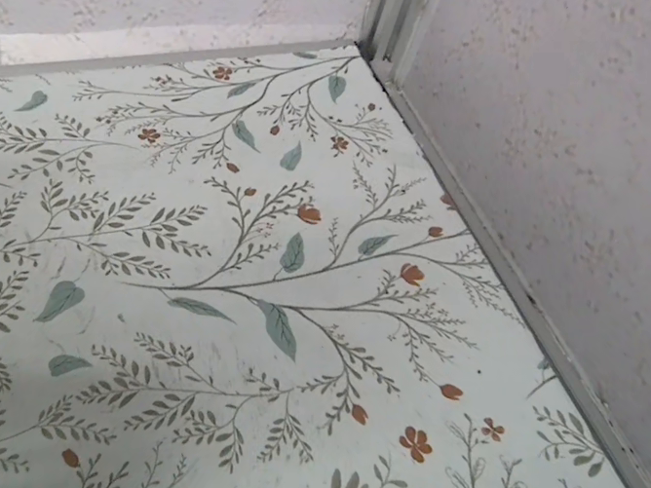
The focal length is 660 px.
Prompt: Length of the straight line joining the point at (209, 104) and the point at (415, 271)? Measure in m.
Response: roughly 0.193 metres

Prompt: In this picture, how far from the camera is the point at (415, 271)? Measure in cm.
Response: roughly 44.9 centimetres

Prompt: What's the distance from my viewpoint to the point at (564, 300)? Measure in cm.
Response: roughly 50.2 centimetres

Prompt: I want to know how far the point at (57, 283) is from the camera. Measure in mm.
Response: roughly 372 millimetres

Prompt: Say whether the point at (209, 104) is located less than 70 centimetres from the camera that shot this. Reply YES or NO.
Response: YES

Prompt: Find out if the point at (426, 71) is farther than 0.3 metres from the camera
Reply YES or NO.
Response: YES

